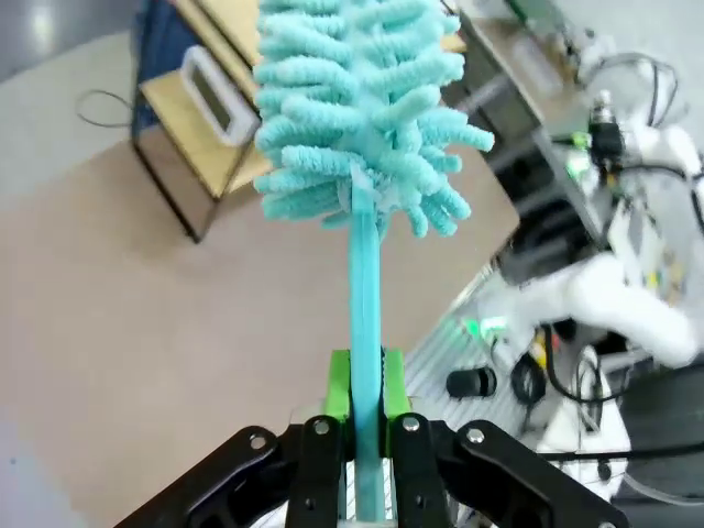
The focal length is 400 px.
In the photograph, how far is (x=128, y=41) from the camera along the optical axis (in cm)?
141.7

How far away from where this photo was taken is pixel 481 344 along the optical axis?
105.4 centimetres

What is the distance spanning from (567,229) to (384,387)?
8.389 ft

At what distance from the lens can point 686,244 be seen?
2743mm

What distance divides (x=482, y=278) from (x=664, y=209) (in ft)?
9.690

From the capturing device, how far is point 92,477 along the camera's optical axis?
413 millimetres

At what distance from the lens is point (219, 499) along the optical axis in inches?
3.26

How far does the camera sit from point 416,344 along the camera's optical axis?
766 mm

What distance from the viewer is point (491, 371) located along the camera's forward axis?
0.933m

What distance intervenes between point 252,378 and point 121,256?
272 millimetres

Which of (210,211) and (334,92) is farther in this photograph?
(210,211)

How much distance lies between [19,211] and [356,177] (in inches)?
23.75

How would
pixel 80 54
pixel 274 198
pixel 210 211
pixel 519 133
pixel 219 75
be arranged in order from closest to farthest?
pixel 274 198
pixel 219 75
pixel 210 211
pixel 80 54
pixel 519 133

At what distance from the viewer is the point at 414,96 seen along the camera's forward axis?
10.4 cm

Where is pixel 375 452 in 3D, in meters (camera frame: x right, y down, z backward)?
(0.007, 0.059, -0.119)

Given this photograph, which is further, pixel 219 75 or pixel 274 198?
pixel 219 75

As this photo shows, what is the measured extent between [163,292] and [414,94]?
540 millimetres

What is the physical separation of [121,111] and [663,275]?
318.1cm

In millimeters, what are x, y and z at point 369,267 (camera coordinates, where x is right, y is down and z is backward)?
(5, -1, -124)

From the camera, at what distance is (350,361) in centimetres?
12.5

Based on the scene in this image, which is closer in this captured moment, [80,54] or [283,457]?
[283,457]

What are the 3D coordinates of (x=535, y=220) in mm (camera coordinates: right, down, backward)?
(1239, -334, -2511)

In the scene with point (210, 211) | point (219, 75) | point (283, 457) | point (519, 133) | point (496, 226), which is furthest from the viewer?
point (519, 133)
